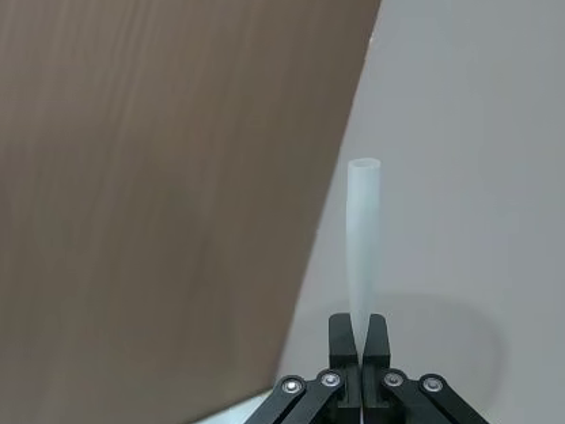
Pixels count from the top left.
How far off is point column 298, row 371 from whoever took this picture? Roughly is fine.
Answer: Looks like 867 millimetres.
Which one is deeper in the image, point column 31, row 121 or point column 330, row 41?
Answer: Point column 330, row 41, it's more distant.
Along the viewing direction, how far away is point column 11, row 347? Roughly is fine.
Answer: Estimated at 445 millimetres.
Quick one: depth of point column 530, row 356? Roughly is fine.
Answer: Maybe 708 millimetres.
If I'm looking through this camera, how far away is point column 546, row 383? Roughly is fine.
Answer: Roughly 697 millimetres from the viewpoint.
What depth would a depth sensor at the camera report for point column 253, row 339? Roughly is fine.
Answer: It's 779 millimetres away.
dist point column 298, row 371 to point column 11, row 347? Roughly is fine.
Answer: That's roughly 509 millimetres.
